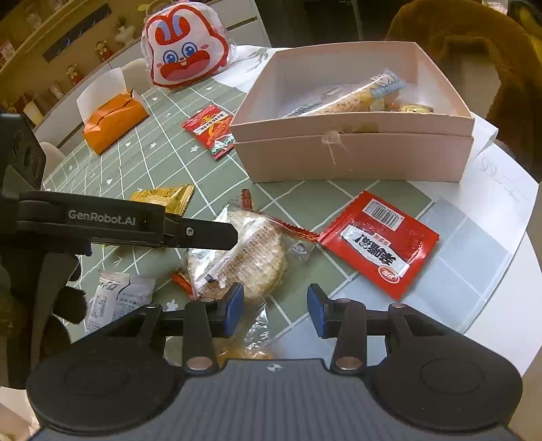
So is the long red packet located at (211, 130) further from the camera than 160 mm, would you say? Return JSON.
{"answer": true}
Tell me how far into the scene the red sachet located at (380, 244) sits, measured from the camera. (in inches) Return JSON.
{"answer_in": 6.5}
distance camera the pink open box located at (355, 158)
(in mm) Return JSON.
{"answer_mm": 190}
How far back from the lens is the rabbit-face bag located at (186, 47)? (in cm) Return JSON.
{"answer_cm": 41.6}
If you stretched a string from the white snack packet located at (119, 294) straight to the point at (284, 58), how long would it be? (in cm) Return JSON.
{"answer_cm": 34.2}
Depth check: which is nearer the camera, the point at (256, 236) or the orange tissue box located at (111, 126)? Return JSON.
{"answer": "point at (256, 236)"}
